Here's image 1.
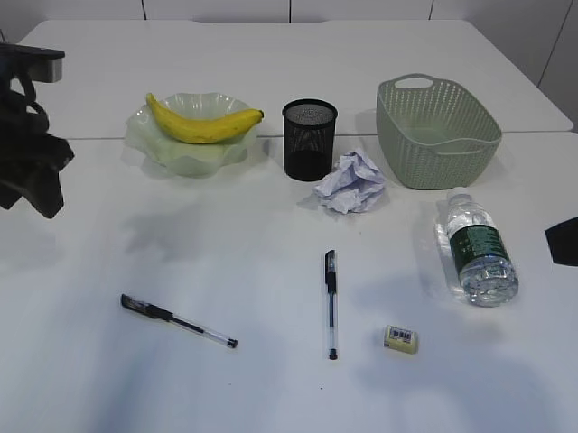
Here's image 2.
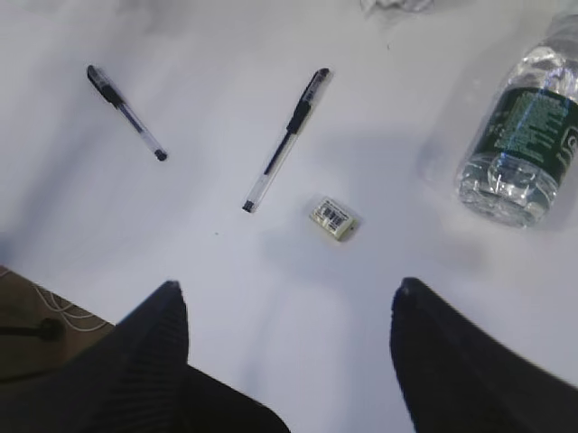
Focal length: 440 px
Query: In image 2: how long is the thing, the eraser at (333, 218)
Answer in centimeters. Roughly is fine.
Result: ~3 cm
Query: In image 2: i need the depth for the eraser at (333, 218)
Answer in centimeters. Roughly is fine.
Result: ~36 cm
